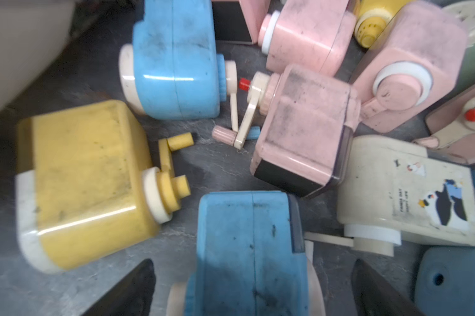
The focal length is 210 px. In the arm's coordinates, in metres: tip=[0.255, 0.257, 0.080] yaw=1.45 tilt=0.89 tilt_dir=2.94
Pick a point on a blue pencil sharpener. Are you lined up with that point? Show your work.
Blue pencil sharpener: pixel (248, 230)
Going straight down, the gripper lands at: (251, 273)
Gap right in the image ≈ -0.001 m
Gap up in the image ≈ 0.018 m
Image right, in the arm's axes = (cos(yaw), sin(yaw)) = (cos(1.45), sin(1.45)) = (0.121, 0.993)
Image up, in the arm's axes = (-sin(yaw), cos(yaw)) = (-0.993, 0.121)
Move = gap right × image right + gap up × image up = -0.001 × (0.121, 0.993) + 0.018 × (-0.993, 0.121) = (-0.018, 0.001) m
New position = tip + move = (0.255, 0.257) + (-0.018, 0.001) = (0.237, 0.258) m
Length of the move = √((-0.018)² + 0.001²) = 0.018 m
Lined up (within 0.02 m)? 0.018 < 0.02, so yes
